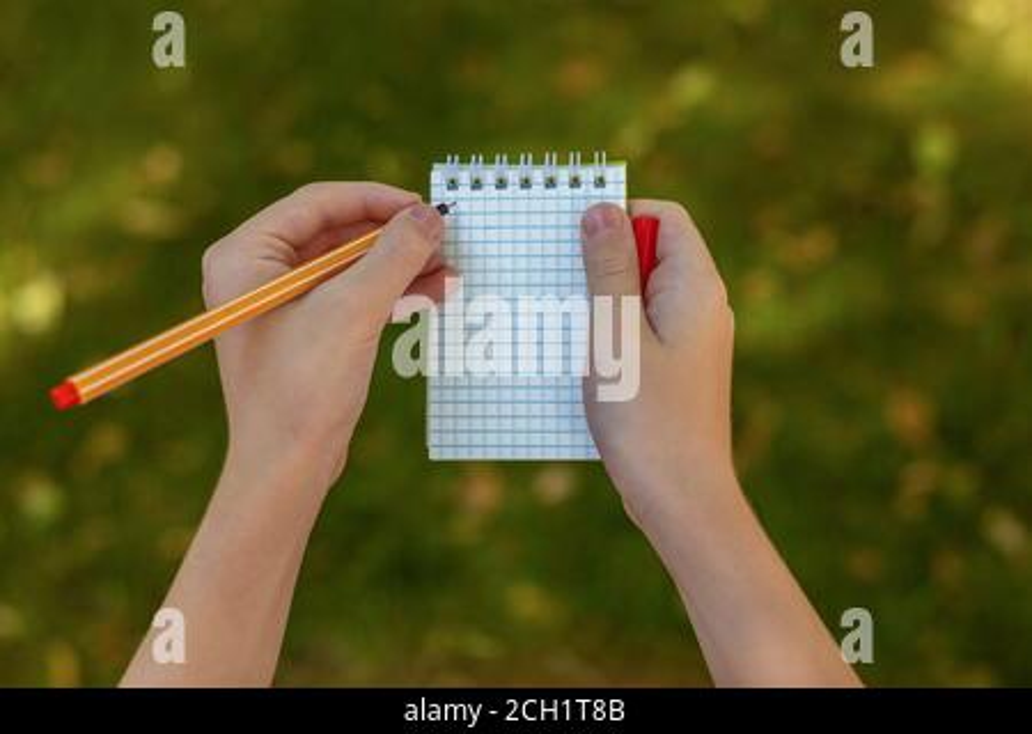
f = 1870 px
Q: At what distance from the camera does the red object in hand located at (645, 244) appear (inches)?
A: Depth: 27.6 in.
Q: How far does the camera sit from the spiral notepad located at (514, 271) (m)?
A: I'd estimate 0.707 m.
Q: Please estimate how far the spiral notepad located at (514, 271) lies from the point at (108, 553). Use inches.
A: 10.1 in
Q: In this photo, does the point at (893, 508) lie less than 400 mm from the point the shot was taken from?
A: no
